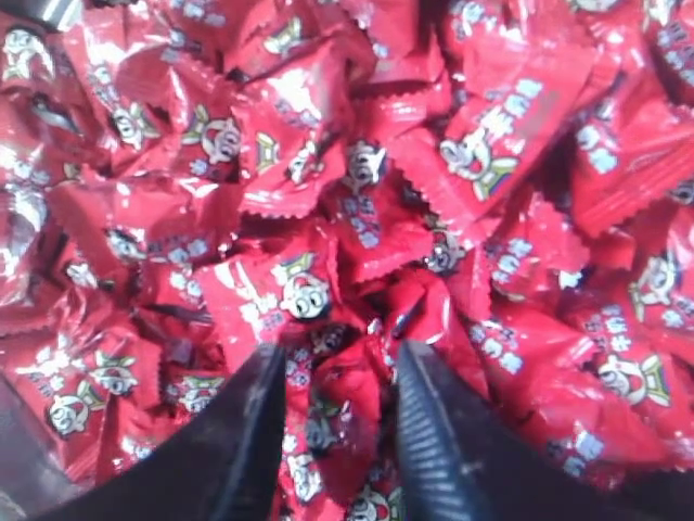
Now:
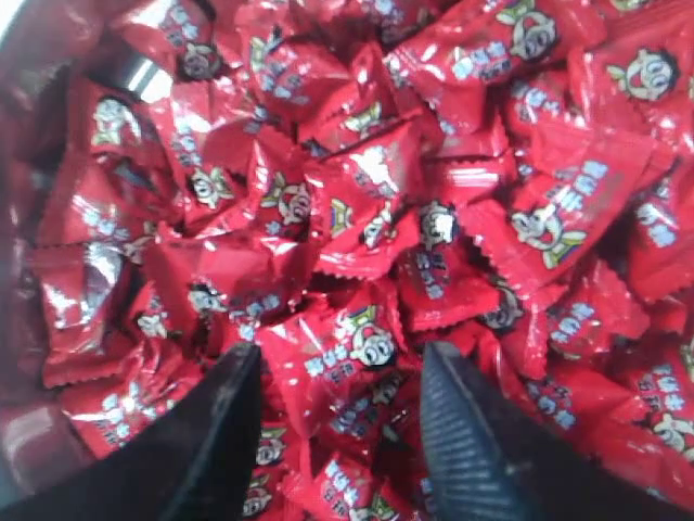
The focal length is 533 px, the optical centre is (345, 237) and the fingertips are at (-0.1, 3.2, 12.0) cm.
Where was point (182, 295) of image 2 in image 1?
[99, 242]
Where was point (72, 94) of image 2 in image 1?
out of view
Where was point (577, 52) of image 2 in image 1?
out of view
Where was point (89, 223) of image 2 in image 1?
[5, 166]
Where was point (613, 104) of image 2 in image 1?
[553, 14]
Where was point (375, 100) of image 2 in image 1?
[293, 15]
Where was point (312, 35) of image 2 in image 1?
out of view
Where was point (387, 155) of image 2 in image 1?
[308, 78]
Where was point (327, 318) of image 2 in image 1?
[260, 265]
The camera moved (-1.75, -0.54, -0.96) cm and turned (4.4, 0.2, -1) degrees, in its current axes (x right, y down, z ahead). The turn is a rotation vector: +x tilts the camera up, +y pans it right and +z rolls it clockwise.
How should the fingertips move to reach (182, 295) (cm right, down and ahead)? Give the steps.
In image 1: (99, 242)
Lens distortion: small
With the camera's turn undone = (99, 242) rotated by (-4.4, -0.2, 1) degrees = (95, 279)
Parallax in x = 95 - 182 = -87 px
Pixels from centre = 95 - 345 = -250 px
Depth = (focal length * move right - pixels from centre * move ahead) / parallax = (533 * (-1.75) - (-250) * (-0.96)) / (-87) = (-932.75 - 240) / (-87) = -1172.75 / (-87) = 13.5 cm
Right of the camera = (x - centre x) * depth / focal length = (182 - 345) * 13.5 / 533 = -4.1 cm
Down from the camera = (y - centre y) * depth / focal length = (295 - 237) * 13.5 / 533 = 1.5 cm
Offset = (right, down, depth) - fingertips = (-4.1, 1.5, 13.5) - (-0.1, 3.2, 12.0) = (-4.0, -1.7, 1.5) cm
Would closing now pinch that exact spot? no
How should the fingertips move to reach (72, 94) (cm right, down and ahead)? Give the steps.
In image 1: out of view, so can't triangulate
Depth ~ 15.3 cm
Right of the camera = (x - centre x) * depth / focal length = (72 - 345) * 15.3 / 533 = -7.8 cm
Down from the camera = (y - centre y) * depth / focal length = (94 - 237) * 15.3 / 533 = -4.1 cm
Offset = (right, down, depth) - fingertips = (-7.8, -4.1, 15.3) - (-0.1, 3.2, 12.0) = (-7.7, -7.3, 3.3) cm
Would closing now pinch that exact spot? no
